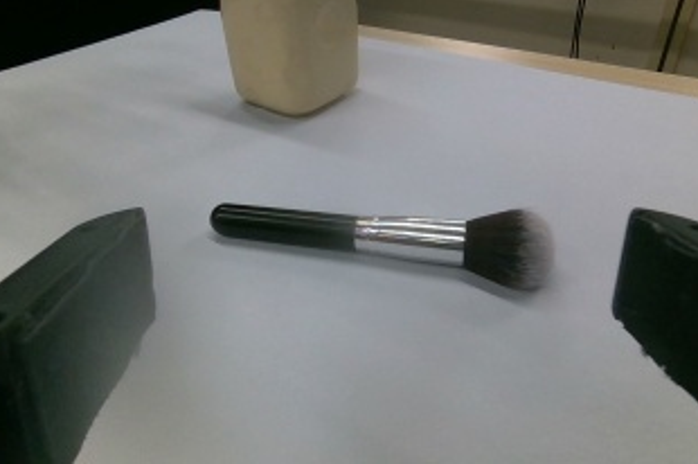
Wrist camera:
In the real world, the longest dimension of the silver ferrule at (428, 239) is about 0.05 metres.
To grasp the silver ferrule at (428, 239), the gripper must open about 0.02 metres.
From where the picture was taken, the makeup brush at (496, 244) is about 0.21 metres away.
The distance from the camera to the handle at (318, 230) is 0.24 metres.
The Euclidean distance from the silver ferrule at (428, 239) to the handle at (318, 230) measures 0.05 metres.
As far as I can tell, the silver ferrule at (428, 239) is 0.22 metres from the camera.
